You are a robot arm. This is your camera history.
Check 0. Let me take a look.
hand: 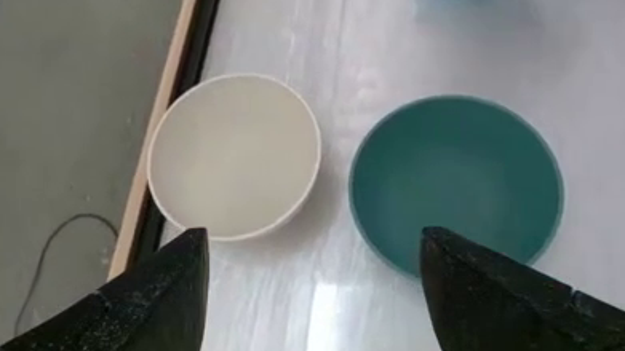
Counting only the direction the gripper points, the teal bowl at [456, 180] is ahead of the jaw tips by 321 mm.
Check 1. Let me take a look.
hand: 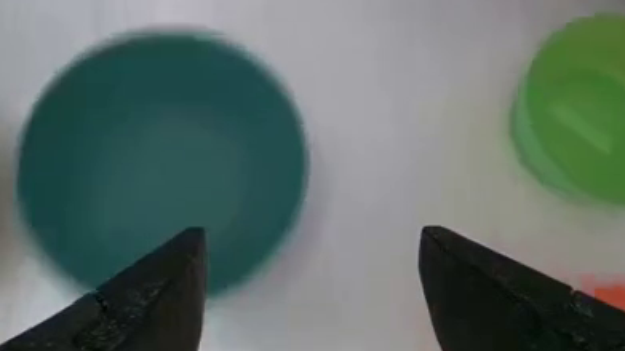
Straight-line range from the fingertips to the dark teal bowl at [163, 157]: 240 mm.
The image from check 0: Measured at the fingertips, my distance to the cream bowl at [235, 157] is 387 mm.
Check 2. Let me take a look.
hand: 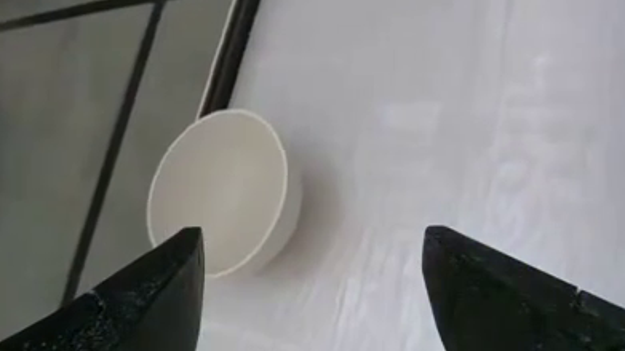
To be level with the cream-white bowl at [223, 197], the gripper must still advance 358 mm.
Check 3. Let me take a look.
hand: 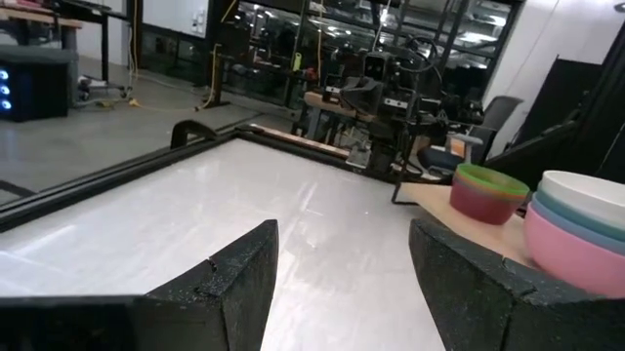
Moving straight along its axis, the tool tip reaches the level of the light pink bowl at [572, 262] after 216 mm.
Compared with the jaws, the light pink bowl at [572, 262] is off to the right.
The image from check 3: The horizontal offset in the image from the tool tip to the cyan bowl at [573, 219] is 289 mm to the right.
